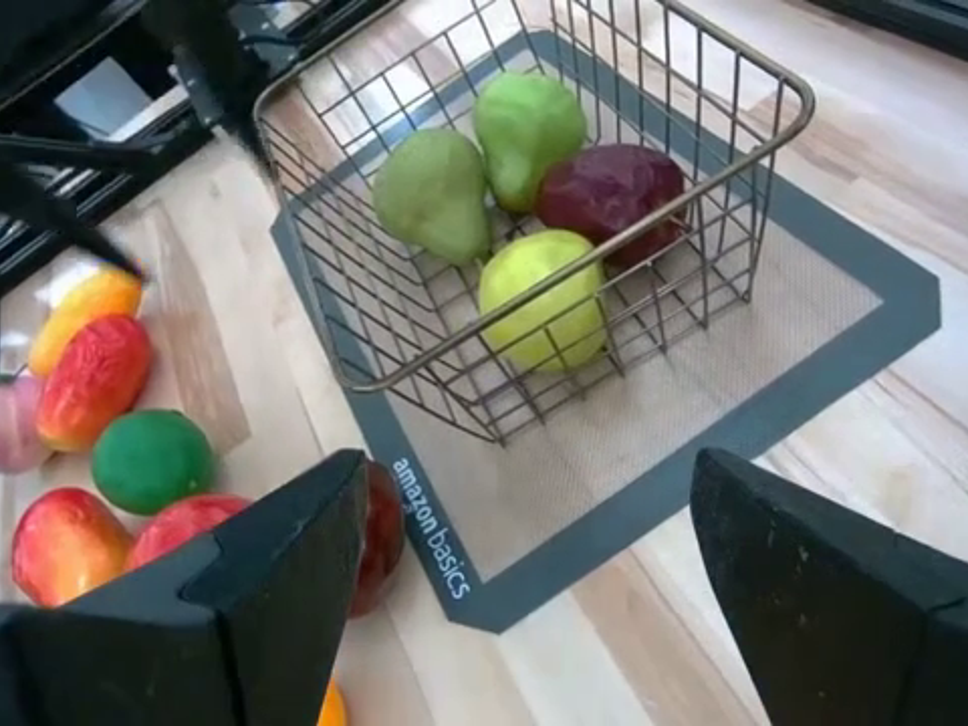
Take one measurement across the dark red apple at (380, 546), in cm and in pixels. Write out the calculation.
Actual span ~ 6.8 cm
Opposite edges: (373, 608), (390, 472)
Apparent span = sqrt((390 - 373)**2 + (608 - 472)**2) = 137 px
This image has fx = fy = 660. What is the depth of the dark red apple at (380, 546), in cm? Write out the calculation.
Distance from the camera = focal length * actual span / apparent span = 660 * 6.8 / 137 = 32.8 cm
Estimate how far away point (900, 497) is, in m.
0.276
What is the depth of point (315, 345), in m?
0.468
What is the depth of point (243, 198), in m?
0.615
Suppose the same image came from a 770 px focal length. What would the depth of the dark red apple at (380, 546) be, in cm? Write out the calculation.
Distance from the camera = focal length * actual span / apparent span = 770 * 6.8 / 137 = 38.2 cm
